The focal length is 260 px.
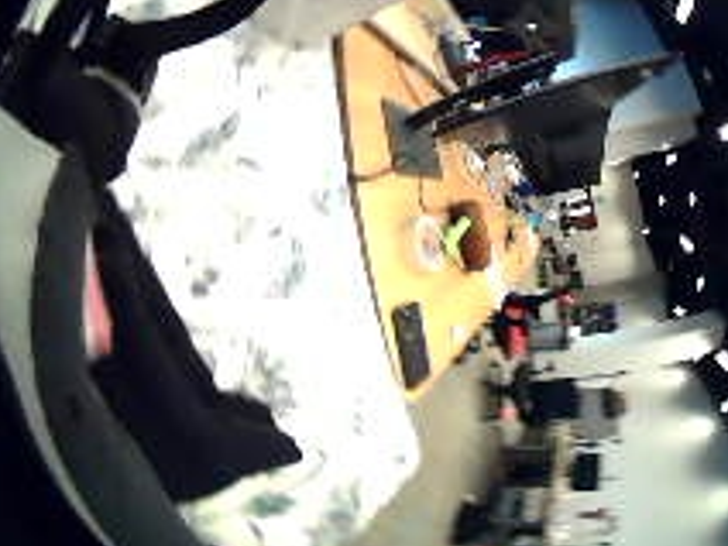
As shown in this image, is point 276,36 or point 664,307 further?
point 664,307

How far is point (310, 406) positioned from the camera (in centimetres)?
31.8

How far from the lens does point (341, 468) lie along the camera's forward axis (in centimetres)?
32.9

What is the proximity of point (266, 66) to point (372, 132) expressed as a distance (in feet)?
0.91

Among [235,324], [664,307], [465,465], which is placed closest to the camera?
[235,324]

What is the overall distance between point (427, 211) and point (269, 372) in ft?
1.67

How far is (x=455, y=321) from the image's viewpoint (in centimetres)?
65.6

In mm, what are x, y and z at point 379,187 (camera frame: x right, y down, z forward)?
(26, -172, 518)

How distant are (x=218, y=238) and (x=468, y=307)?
2.163 feet

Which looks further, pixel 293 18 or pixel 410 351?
pixel 410 351

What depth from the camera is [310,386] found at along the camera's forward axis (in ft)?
1.06

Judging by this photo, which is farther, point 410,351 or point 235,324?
point 410,351

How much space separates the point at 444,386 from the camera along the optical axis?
2273 mm

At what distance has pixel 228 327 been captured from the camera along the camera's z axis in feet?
0.84

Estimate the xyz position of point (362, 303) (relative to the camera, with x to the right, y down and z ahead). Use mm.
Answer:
(-4, 47, 407)

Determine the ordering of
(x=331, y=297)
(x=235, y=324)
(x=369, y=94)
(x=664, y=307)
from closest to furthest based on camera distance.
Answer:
1. (x=235, y=324)
2. (x=331, y=297)
3. (x=369, y=94)
4. (x=664, y=307)

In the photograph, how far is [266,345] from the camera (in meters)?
0.28

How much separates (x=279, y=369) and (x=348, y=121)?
1.426ft

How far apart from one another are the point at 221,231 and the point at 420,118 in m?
0.54

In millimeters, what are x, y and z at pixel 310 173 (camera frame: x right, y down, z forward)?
(-78, -134, 357)

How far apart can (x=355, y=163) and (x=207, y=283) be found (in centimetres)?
33.7

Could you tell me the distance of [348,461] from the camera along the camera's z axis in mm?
341

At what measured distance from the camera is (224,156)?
0.26 meters
